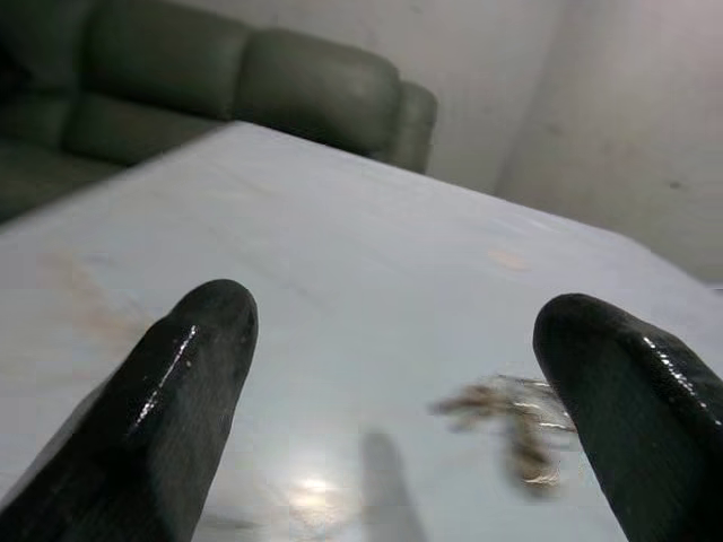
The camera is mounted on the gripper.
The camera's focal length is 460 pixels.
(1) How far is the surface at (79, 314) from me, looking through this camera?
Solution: 22.7 cm
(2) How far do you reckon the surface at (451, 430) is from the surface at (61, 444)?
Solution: 19.5 cm
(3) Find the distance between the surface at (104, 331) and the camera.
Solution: 22.1 cm
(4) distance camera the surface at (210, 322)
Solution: 7.9 cm
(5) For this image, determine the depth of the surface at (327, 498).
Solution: 17.2 cm
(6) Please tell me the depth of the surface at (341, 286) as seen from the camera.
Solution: 33.8 cm
